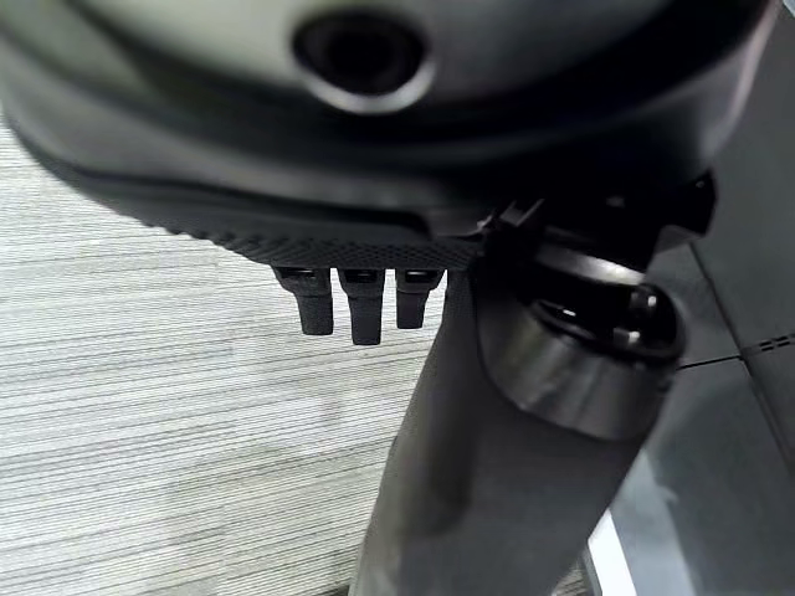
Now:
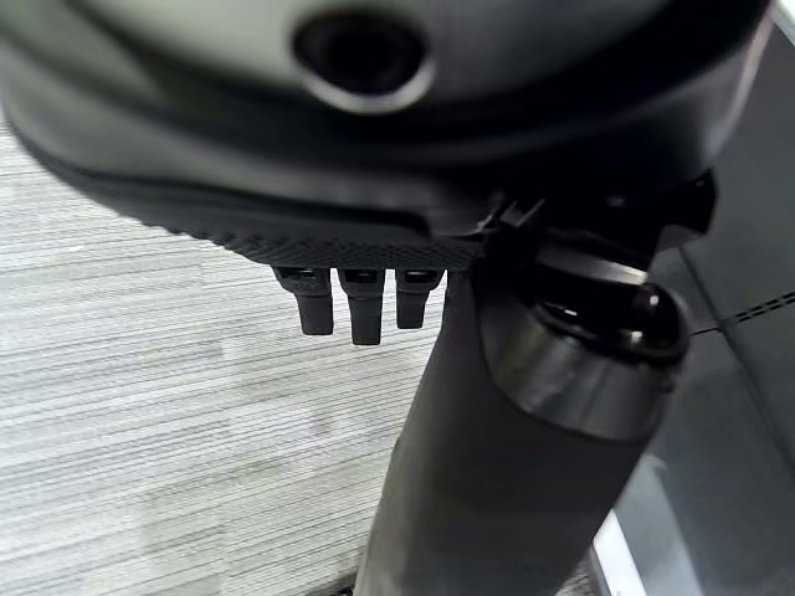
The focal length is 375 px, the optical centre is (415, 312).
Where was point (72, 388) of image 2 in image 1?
[85, 380]
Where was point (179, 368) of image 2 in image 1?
[190, 365]
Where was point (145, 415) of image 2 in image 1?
[154, 411]
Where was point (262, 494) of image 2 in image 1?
[264, 498]
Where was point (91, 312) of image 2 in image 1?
[107, 306]
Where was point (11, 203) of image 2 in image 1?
[35, 193]
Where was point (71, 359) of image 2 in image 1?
[85, 351]
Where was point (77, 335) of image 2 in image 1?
[92, 328]
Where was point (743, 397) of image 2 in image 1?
[762, 430]
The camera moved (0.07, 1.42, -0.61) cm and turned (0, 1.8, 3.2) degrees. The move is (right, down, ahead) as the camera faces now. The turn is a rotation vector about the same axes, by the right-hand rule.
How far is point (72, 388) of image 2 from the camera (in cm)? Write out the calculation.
Same point in image 1: (85, 380)
Lens distortion: small
Corrected for the turn = (85, 380) rotated by (0, -1.8, -3.2) degrees = (68, 401)
Parallax in y = 401 - 388 = 13 px
Pixels from centre = 401 - 312 = 89 px
Depth = (focal length * move down - pixels from centre * move ahead) / parallax = (375 * 1.42 - 89 * (-0.61)) / 13 = (532.5 - (-54.29)) / 13 = 586.79 / 13 = 45.1 cm
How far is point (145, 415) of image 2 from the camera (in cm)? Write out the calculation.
Same point in image 1: (154, 411)
Lens distortion: small
Corrected for the turn = (154, 411) rotated by (0, -1.8, -3.2) degrees = (142, 428)
Parallax in y = 428 - 415 = 13 px
Pixels from centre = 428 - 312 = 116 px
Depth = (focal length * move down - pixels from centre * move ahead) / parallax = (375 * 1.42 - 116 * (-0.61)) / 13 = (532.5 - (-70.76)) / 13 = 603.26 / 13 = 46.4 cm
